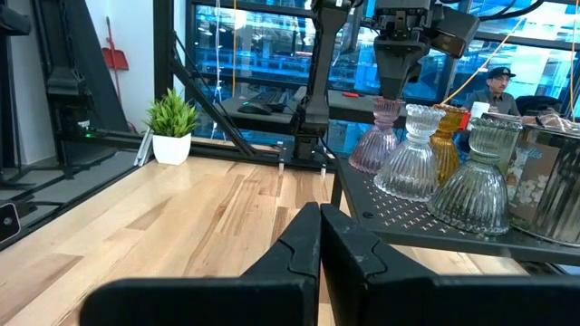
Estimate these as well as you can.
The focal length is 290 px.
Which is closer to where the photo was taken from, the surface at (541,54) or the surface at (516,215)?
The surface at (516,215).

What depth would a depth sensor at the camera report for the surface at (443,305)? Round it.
Roughly 4 centimetres.

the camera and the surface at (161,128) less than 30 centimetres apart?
Nope.

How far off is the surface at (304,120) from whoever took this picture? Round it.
Roughly 71 centimetres.

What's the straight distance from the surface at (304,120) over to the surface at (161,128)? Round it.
Roughly 33 centimetres.

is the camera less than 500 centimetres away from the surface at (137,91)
Yep.

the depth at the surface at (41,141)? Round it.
Roughly 231 centimetres.

